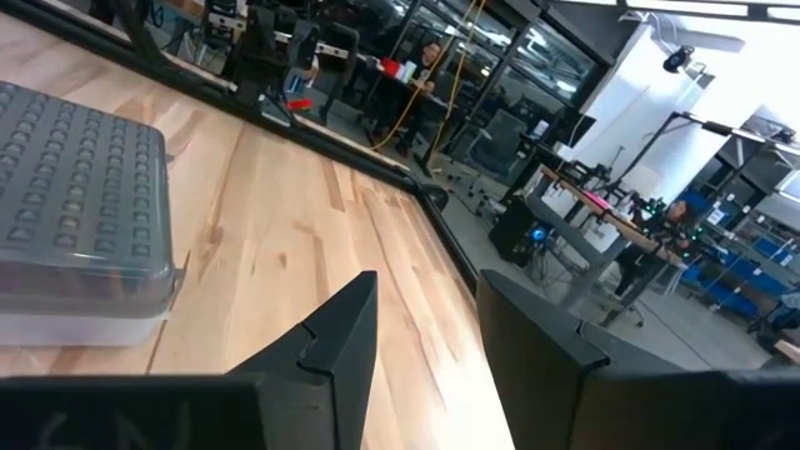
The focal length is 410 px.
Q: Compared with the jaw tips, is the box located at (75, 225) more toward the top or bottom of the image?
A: top
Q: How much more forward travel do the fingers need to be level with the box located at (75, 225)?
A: approximately 117 mm
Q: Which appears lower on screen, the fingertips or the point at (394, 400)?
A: the point at (394, 400)
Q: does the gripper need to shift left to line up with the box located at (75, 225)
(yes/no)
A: yes
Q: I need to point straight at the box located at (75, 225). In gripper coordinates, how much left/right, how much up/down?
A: left by 193 mm / down by 27 mm
